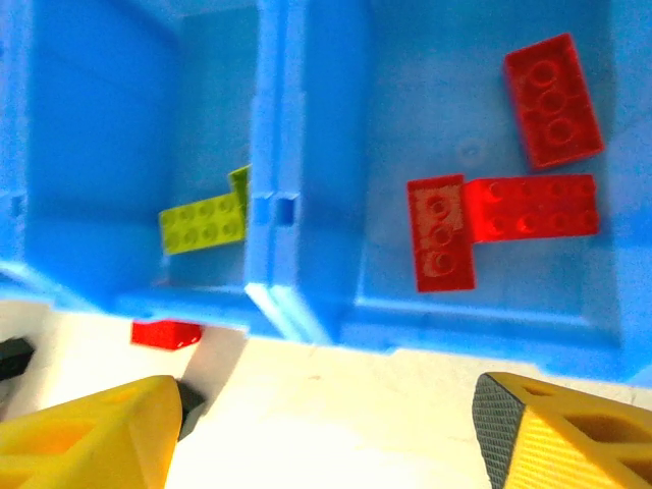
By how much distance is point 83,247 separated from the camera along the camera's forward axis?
232 millimetres

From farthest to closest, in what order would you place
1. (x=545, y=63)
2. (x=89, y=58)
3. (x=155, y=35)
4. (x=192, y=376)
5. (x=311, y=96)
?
(x=192, y=376) → (x=155, y=35) → (x=89, y=58) → (x=545, y=63) → (x=311, y=96)

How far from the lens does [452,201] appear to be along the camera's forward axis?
226mm

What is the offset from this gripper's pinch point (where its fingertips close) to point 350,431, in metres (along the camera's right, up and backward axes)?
(0.019, -0.093, -0.182)

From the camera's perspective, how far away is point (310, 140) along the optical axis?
168 mm

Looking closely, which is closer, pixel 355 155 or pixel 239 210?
pixel 355 155

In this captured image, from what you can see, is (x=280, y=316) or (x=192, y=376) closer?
(x=280, y=316)

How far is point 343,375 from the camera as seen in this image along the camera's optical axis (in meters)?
0.28

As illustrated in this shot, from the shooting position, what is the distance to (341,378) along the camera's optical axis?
27.6cm

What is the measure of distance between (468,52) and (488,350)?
0.579ft

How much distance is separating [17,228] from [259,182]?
140 mm

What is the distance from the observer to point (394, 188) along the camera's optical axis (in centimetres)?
25.6

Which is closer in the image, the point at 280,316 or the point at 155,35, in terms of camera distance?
the point at 280,316

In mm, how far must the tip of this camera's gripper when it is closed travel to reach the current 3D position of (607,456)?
54

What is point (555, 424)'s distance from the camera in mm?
66

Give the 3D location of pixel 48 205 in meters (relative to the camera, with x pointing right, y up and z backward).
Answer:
(-0.148, 0.022, -0.215)

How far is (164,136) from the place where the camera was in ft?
0.94

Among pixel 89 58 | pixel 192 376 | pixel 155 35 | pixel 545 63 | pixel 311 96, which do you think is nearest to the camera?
pixel 311 96

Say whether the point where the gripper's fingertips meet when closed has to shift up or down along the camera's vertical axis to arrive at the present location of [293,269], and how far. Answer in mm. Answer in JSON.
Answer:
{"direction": "up", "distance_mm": 26}

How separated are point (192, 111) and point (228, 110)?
0.102ft

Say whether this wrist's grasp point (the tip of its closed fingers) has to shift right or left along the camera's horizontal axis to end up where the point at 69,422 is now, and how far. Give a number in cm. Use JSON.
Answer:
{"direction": "left", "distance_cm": 4.6}

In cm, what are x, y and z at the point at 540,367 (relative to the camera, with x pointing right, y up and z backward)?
(10.3, -5.7, -18.6)

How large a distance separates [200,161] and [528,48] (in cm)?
22.6

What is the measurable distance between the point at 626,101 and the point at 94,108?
0.29 m

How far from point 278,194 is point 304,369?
0.16 metres

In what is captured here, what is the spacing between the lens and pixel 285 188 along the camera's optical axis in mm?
161

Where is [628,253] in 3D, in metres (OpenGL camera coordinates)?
(0.147, -0.004, -0.190)
